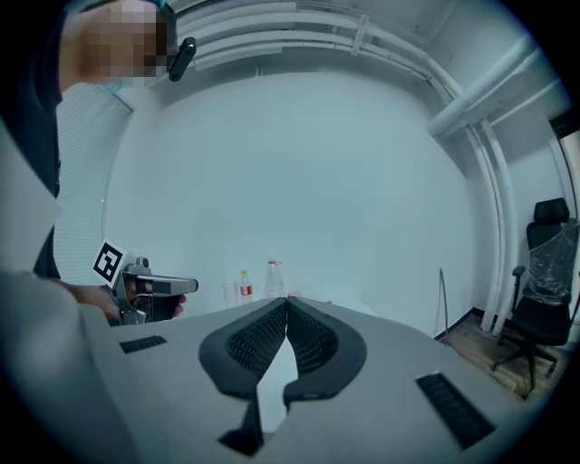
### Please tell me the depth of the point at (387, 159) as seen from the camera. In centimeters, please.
81.3

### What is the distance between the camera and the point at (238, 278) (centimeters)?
74.0

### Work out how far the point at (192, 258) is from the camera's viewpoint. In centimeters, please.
74.0

